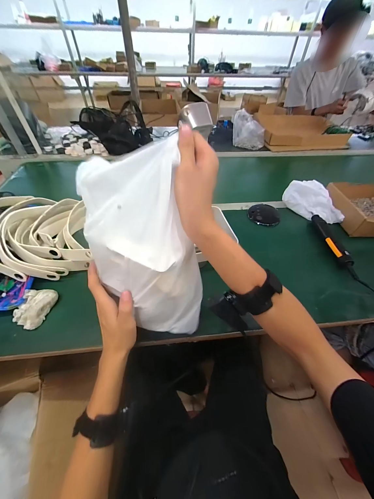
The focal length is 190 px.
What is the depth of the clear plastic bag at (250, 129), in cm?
103.4
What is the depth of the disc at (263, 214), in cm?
64.9
